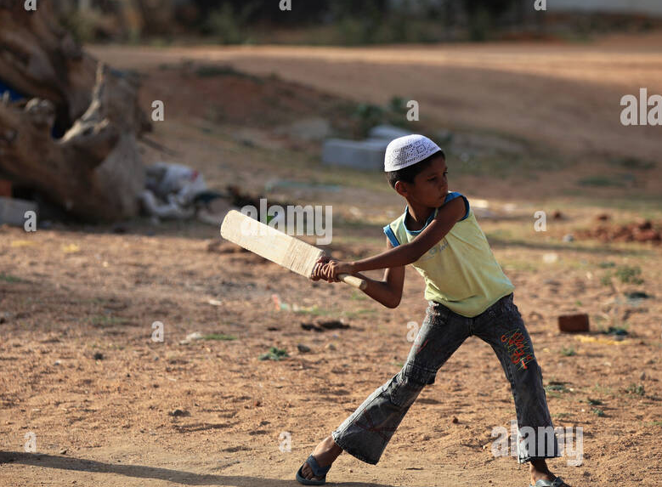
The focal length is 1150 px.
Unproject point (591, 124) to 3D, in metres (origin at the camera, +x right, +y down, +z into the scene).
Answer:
(4.17, -1.91, 18.62)

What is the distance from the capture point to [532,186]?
14955mm

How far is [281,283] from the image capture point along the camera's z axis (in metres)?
9.39

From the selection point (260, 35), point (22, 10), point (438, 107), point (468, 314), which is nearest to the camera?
point (468, 314)

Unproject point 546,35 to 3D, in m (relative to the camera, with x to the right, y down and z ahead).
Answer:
(5.45, -5.27, 29.31)

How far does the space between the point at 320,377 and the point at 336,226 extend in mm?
5134

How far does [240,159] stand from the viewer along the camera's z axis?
14.9m

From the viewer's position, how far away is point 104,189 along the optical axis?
11166 millimetres

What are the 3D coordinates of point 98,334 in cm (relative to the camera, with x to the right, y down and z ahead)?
(-153, 60, 749)

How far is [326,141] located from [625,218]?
189 inches

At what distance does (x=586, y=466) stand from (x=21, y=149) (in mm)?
6965

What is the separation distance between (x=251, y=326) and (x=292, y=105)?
10311 mm

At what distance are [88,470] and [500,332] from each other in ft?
6.31

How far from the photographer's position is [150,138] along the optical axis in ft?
48.3

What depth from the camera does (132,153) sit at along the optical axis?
11540 mm

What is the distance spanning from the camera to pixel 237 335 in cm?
768

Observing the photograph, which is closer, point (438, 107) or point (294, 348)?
point (294, 348)

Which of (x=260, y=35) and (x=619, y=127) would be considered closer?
(x=619, y=127)

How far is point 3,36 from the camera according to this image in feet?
37.3

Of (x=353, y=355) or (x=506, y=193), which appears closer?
(x=353, y=355)

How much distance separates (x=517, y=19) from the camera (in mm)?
30185

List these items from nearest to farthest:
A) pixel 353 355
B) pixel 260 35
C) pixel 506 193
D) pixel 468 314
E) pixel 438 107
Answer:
pixel 468 314, pixel 353 355, pixel 506 193, pixel 438 107, pixel 260 35

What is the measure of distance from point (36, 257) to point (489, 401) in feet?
15.4
